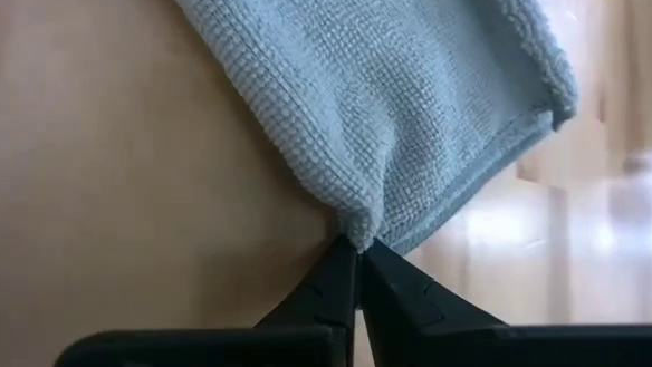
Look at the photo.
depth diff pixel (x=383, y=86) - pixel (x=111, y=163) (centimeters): 3.4
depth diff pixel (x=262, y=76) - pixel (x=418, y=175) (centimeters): -2.3
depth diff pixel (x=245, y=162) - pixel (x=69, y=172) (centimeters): 2.3
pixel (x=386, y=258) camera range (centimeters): 8.8
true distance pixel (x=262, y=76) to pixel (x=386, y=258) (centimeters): 5.6
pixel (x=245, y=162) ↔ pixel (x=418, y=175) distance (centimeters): 5.5
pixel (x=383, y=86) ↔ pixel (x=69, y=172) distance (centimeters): 8.8
